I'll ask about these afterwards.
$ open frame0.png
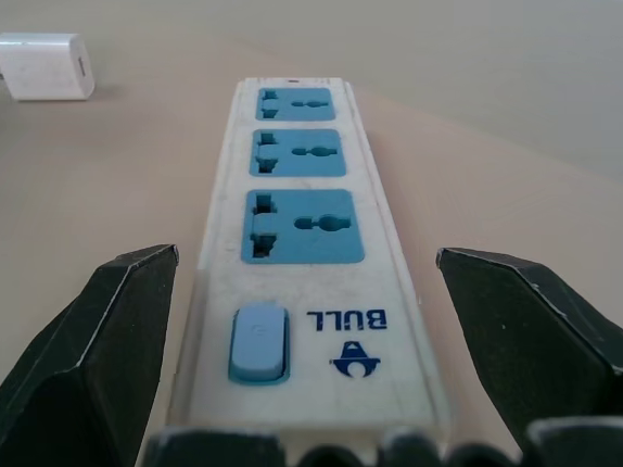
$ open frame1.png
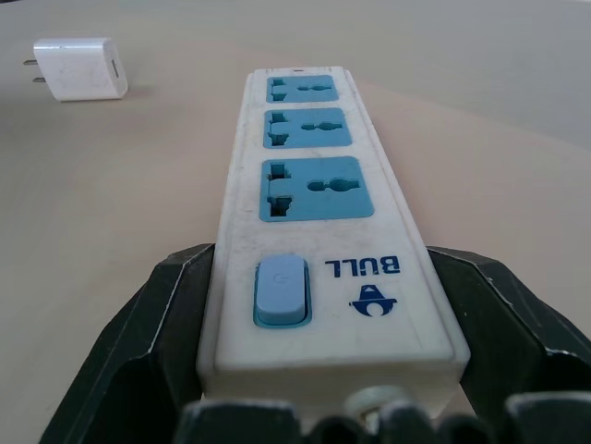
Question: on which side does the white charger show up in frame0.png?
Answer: left

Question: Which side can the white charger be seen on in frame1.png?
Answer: left

